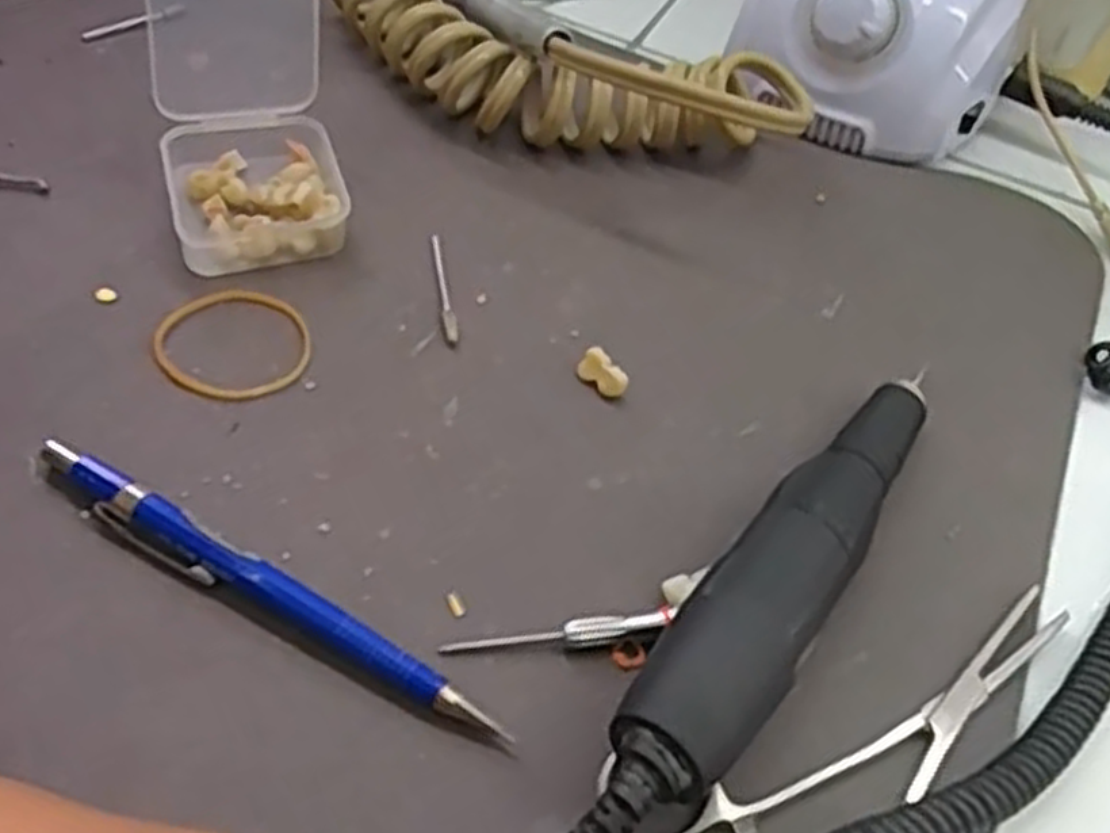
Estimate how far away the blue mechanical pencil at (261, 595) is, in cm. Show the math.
Edges: (41, 458), (511, 741)
Real span across the line of sight ~ 13.4 cm
Span in pixels = sqrt((511 - 41)**2 + (741 - 458)**2) = 549 px
Focal length ~ 1010 px
Distance from the camera = focal length * real span / span in pixels = 1010 * 13.4 / 549 = 24.7 cm
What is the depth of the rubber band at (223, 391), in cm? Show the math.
Edges: (150, 344), (312, 344)
Real span across the line of sight ~ 4.9 cm
Span in pixels = 312 - 150 = 162 px
Distance from the camera = focal length * real span / span in pixels = 1010 * 4.9 / 162 = 30.5 cm
